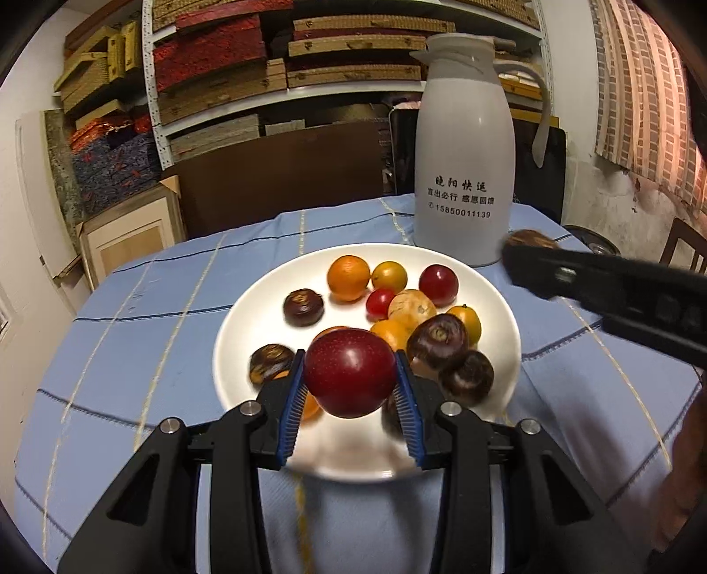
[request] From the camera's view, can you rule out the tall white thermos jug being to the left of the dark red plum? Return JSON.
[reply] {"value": "yes"}
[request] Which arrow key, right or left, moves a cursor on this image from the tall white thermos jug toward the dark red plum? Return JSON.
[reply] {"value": "left"}
